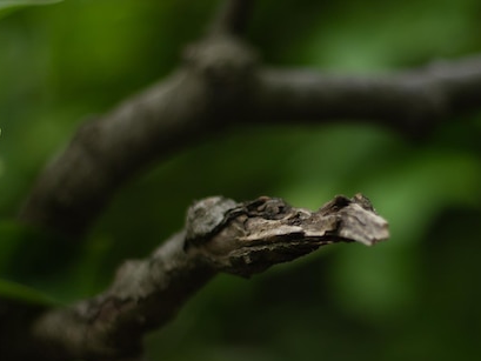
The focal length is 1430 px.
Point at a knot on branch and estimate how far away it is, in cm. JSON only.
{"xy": [275, 229], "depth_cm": 41.9}
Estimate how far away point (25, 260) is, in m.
0.60
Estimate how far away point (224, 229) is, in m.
0.44
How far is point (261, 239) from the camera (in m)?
0.42
